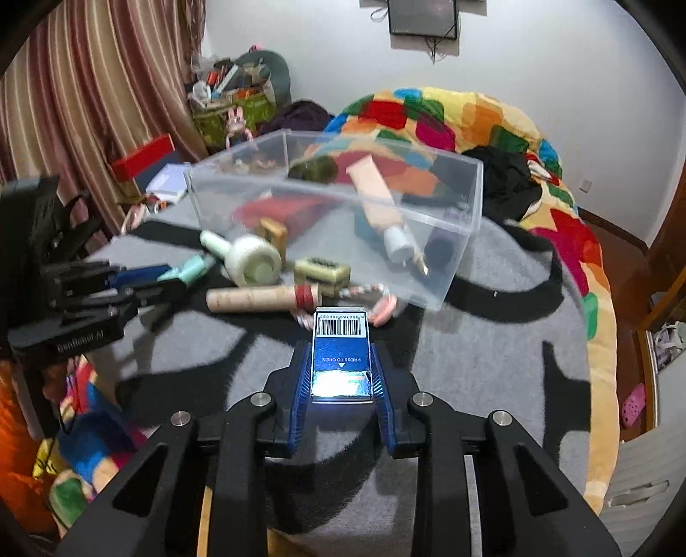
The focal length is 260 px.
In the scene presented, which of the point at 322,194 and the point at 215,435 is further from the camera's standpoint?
the point at 322,194

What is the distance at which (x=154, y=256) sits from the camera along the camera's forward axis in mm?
223

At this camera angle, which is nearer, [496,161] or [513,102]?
[496,161]

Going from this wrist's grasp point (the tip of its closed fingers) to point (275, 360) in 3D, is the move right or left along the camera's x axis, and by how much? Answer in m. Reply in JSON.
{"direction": "left", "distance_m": 0.036}

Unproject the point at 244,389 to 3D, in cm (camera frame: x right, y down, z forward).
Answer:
(-5.0, 5.7, 12.9)

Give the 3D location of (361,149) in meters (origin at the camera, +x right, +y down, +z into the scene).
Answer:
(0.026, -0.146, 0.261)

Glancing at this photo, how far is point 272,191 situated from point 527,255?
0.739 ft

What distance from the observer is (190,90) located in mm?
1305

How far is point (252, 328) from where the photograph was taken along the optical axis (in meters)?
0.160

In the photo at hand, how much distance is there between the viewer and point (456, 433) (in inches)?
2.32

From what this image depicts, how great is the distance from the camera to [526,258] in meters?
0.197

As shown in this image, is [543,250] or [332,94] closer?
[543,250]

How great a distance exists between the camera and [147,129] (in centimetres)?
112.5

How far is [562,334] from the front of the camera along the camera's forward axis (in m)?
0.145

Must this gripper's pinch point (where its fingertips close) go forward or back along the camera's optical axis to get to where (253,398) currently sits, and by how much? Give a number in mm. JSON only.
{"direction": "back", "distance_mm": 54}

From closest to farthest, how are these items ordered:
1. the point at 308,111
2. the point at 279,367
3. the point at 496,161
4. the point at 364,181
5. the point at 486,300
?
1. the point at 279,367
2. the point at 486,300
3. the point at 364,181
4. the point at 496,161
5. the point at 308,111

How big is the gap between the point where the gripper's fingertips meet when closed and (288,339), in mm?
39

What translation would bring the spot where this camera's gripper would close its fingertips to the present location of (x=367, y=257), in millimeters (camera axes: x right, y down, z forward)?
(18, -53, 37)

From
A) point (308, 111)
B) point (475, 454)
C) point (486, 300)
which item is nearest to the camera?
point (475, 454)

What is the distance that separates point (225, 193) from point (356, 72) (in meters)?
1.591

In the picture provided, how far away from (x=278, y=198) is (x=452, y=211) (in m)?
0.181

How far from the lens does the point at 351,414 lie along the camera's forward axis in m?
0.120

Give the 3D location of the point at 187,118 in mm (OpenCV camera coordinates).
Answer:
(-1019, -1120, 1320)

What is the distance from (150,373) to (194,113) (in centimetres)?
195.3

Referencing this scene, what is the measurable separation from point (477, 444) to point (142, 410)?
0.564ft

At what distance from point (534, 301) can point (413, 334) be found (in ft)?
0.367

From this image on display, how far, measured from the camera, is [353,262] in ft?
0.573
